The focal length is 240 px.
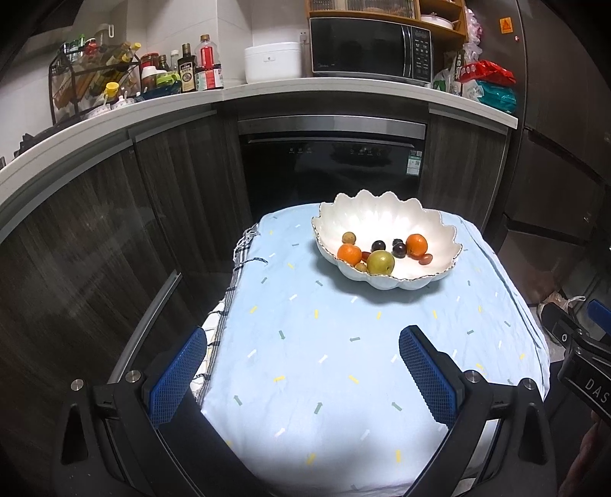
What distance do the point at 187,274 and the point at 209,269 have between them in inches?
4.41

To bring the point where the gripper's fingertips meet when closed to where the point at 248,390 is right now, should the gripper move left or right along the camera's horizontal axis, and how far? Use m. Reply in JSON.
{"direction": "left", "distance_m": 0.068}

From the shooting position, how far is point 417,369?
0.083 m

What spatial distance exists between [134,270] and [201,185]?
1.020ft

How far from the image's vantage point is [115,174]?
29.4 centimetres

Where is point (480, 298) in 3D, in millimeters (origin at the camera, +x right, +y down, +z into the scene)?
(324, 70, 334)

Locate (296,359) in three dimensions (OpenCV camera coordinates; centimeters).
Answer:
(-0.8, 13.1, 29.1)

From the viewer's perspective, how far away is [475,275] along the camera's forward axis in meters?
0.379

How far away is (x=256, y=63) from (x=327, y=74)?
0.284 m

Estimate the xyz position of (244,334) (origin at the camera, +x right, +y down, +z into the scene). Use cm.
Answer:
(-8.4, 10.7, 32.0)

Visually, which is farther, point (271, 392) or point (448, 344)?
point (448, 344)

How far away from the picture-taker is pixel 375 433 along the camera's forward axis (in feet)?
0.671

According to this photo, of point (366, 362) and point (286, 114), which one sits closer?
point (366, 362)

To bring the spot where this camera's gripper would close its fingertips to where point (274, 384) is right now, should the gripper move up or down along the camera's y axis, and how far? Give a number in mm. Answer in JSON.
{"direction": "down", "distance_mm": 120}

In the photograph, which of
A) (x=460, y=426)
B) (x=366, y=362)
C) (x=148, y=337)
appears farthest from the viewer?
(x=148, y=337)

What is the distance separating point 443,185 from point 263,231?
60.9cm

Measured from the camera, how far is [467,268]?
39.5 cm

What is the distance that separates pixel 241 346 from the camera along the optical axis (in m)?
0.305

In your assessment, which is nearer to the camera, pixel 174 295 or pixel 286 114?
pixel 174 295

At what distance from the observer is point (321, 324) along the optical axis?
33.3 cm

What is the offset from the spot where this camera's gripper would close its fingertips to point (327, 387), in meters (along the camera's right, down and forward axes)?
(0.031, 0.121, 0.128)

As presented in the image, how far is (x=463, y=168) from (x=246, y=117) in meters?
0.722

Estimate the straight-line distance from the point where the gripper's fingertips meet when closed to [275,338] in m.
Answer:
0.204

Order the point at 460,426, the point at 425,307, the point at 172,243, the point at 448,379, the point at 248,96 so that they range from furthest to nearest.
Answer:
the point at 248,96 > the point at 172,243 > the point at 425,307 > the point at 448,379 > the point at 460,426

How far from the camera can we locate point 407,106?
52.4 centimetres

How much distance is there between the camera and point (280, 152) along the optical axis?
0.690 m

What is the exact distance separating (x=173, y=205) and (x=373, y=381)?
1.736 feet
